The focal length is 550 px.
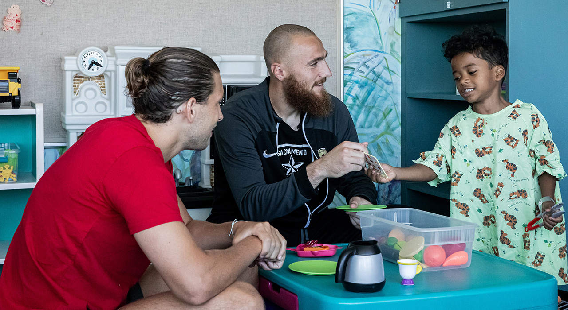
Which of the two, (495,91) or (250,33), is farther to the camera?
(250,33)

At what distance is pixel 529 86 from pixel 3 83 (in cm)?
234

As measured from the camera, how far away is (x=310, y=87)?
2.34 metres

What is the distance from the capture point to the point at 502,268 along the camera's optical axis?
61.9 inches

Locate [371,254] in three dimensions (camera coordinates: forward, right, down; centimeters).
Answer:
(131, 21, 24)

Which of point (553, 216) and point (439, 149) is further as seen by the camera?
point (439, 149)

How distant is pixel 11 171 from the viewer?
2.39 meters

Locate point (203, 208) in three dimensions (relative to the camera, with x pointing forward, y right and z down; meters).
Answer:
(2.72, -0.40, 0.26)

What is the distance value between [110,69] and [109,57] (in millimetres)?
58

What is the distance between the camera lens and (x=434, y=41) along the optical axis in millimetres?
3350

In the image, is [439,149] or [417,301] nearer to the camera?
[417,301]

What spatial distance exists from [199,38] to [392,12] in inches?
47.2

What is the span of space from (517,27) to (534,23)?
0.31 ft

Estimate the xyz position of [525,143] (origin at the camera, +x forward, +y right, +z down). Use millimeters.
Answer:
(2238, 979, -46)

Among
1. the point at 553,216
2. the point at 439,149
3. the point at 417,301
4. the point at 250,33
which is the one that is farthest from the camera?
the point at 250,33

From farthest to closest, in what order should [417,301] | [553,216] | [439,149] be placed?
[439,149] > [553,216] > [417,301]

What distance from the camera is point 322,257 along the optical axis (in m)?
1.71

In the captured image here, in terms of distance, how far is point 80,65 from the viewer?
262cm

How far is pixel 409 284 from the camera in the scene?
1.41m

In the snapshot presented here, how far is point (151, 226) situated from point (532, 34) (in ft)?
6.68

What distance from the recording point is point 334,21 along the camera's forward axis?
10.8 ft

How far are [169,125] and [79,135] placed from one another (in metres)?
1.38

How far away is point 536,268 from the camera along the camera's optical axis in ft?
7.42
